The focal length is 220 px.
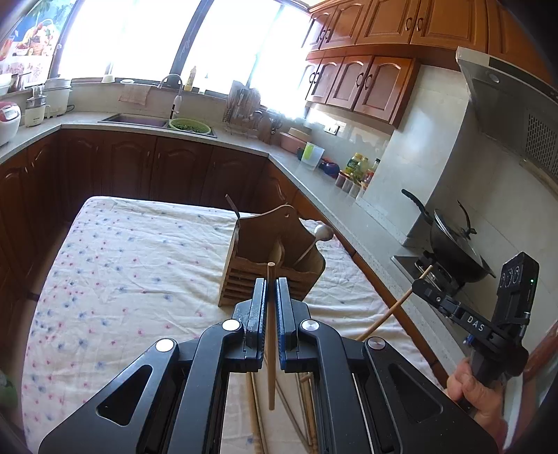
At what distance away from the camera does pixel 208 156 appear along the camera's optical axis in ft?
4.038

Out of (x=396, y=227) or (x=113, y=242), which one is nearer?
(x=113, y=242)

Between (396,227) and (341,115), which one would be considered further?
(341,115)

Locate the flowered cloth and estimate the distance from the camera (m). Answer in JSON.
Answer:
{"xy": [122, 279], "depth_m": 0.306}

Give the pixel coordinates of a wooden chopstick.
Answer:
(271, 335)

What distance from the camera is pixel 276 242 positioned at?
348 millimetres

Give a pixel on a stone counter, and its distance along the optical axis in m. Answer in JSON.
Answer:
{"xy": [349, 206], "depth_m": 0.956}

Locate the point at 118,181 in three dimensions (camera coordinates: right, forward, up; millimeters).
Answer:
(-942, 1092, 303)

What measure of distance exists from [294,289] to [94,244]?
1.326ft

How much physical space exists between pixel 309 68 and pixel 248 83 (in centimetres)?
56.3

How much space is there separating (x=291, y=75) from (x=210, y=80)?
2.455ft

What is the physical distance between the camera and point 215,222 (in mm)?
551

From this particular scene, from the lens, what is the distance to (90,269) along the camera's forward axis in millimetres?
286

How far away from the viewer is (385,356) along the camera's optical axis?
56mm

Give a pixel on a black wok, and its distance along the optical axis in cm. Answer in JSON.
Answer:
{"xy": [450, 238], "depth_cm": 49.3}

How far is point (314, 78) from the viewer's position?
137.7cm

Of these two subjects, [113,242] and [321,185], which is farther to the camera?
[321,185]

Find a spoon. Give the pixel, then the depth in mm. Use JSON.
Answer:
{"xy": [323, 232], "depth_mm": 367}

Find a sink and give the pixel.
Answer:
(140, 121)

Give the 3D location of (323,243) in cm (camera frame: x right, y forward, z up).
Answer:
(17.3, 67.1, -4.5)

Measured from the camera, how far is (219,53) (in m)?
1.370

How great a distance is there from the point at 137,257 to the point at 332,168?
134.5 cm

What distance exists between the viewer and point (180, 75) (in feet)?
4.485
